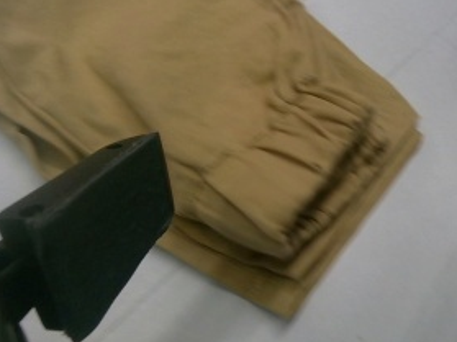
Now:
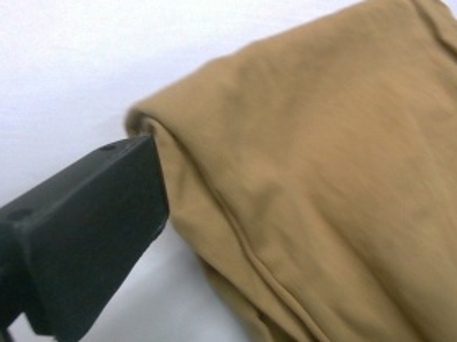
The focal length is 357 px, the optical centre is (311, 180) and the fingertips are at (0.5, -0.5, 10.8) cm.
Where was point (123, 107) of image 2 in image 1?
out of view
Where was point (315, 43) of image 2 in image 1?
out of view
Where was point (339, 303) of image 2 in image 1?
[89, 116]
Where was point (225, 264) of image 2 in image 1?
out of view
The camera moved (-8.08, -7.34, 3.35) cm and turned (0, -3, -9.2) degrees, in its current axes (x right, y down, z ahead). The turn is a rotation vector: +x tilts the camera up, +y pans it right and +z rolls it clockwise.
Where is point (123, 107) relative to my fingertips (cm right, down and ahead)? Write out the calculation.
Match in image 1: out of view, so can't triangulate
Depth by eye ≈ 15.8 cm
Right of the camera = (x − centre x) × depth / focal length = (123 − 311) × 15.8 / 357 = -8.3 cm
Down from the camera = (y − centre y) × depth / focal length = (107 − 180) × 15.8 / 357 = -3.2 cm
Offset = (right, down, depth) − fingertips = (-8.3, -3.2, 15.8) − (0.5, -0.5, 10.8) = (-8.8, -2.7, 5.0) cm
Would closing now pinch that exact spot? no
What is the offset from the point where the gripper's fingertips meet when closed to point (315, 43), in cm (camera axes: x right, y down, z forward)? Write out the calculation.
Match in image 1: out of view, so can't triangulate
Depth by eye ≈ 17.0 cm
Right of the camera = (x − centre x) × depth / focal length = (315 − 311) × 17.0 / 357 = 0.2 cm
Down from the camera = (y − centre y) × depth / focal length = (43 − 180) × 17.0 / 357 = -6.5 cm
Offset = (right, down, depth) − fingertips = (0.2, -6.5, 17.0) − (0.5, -0.5, 10.8) = (-0.3, -6.0, 6.2) cm
Would closing now pinch that exact spot? no
